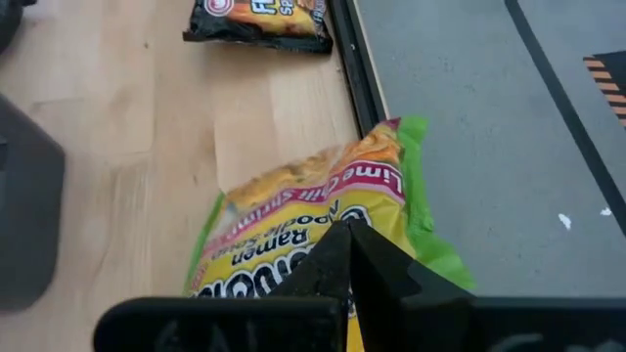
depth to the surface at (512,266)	41.8 in
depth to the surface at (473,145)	48.3 in
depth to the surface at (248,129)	9.8 in
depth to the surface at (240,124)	9.9 in
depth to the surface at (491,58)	55.1 in
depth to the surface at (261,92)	10.4 in
